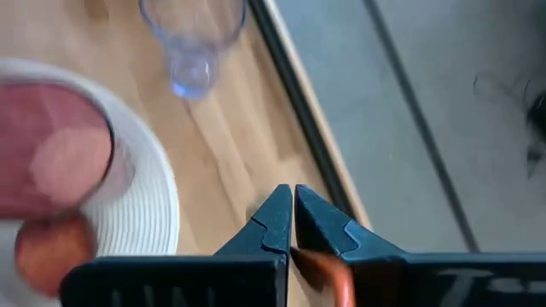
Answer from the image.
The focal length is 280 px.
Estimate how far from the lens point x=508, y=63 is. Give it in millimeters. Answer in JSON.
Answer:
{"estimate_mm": 1864}
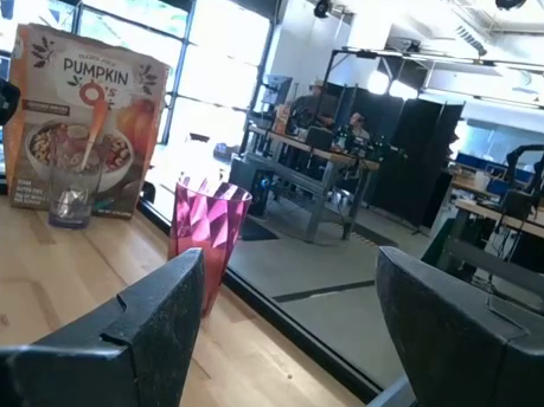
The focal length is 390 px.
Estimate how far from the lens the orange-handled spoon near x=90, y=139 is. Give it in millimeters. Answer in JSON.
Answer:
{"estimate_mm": 622}
